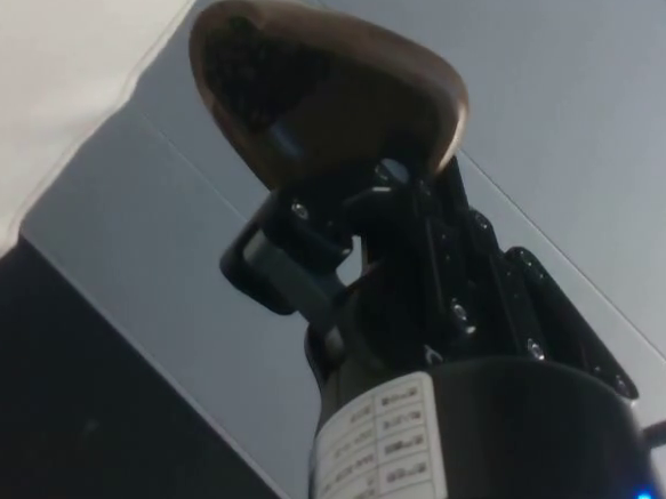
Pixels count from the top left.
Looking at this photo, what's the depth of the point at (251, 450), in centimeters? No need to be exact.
141 centimeters
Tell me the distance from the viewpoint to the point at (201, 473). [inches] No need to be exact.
54 inches
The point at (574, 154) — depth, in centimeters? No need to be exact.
116 centimeters
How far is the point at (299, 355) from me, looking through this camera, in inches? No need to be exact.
53 inches
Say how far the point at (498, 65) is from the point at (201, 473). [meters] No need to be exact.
0.94 meters
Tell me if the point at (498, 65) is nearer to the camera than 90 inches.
yes
